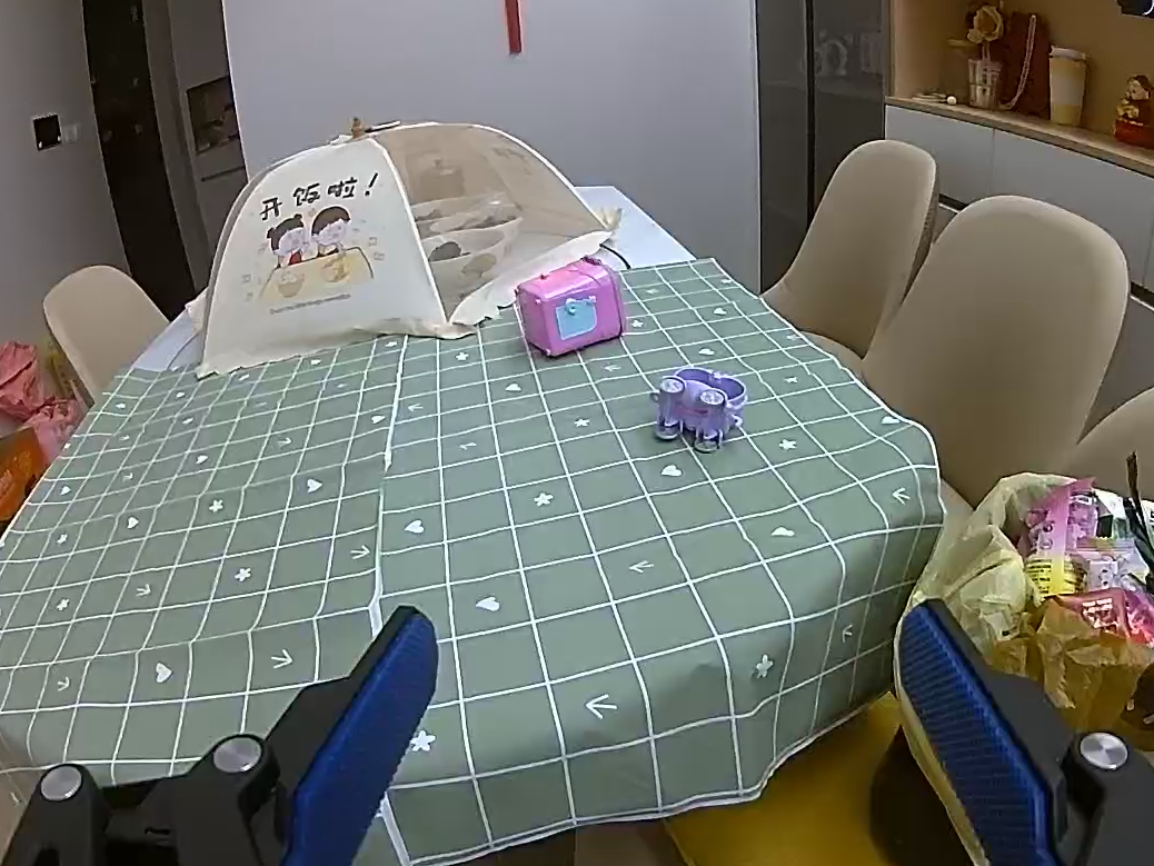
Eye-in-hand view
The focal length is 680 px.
The pink toy box at (x=569, y=310) measures 4.2 in across.
The pink toy box at (x=569, y=310) lies at roughly 26.6 in from the camera.
